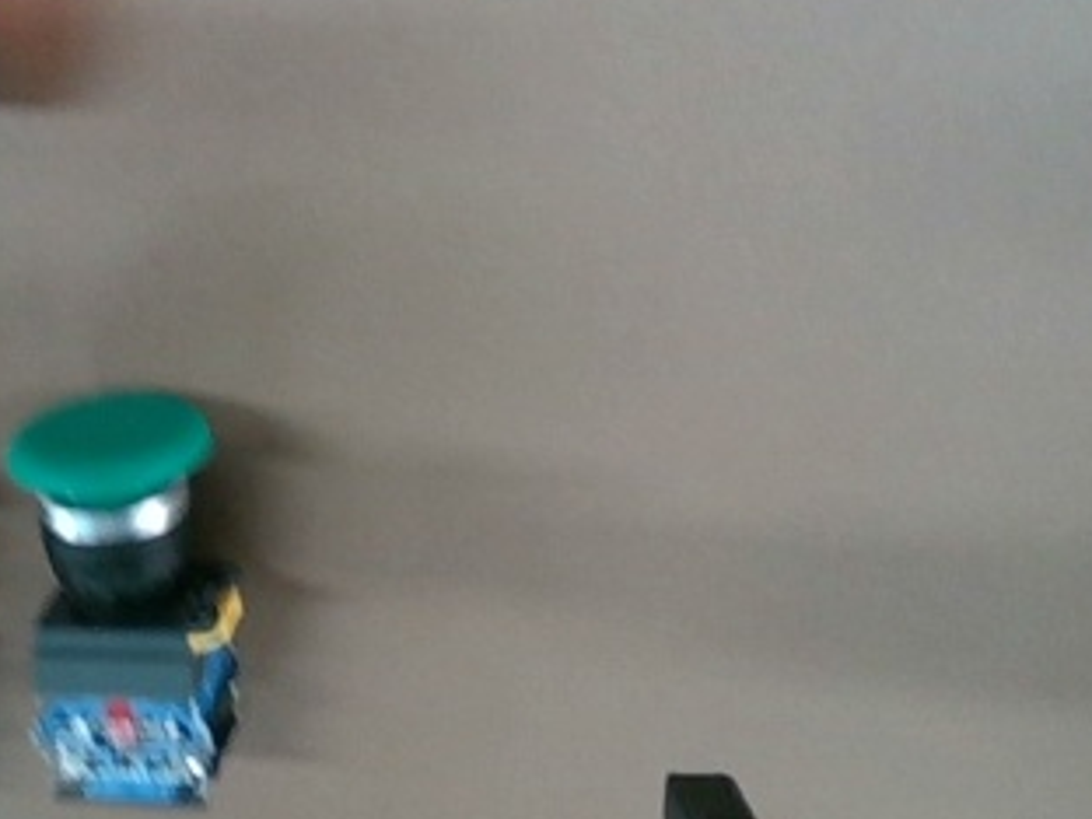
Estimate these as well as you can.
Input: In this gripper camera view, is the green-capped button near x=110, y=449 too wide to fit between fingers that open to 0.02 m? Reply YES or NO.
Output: YES
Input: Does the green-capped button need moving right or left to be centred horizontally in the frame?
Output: right
